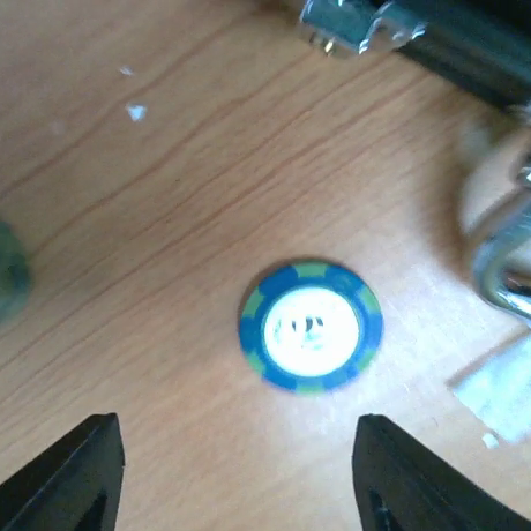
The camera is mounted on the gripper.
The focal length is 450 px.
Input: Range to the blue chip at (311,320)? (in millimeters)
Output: 125
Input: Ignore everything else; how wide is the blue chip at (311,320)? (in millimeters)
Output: 40
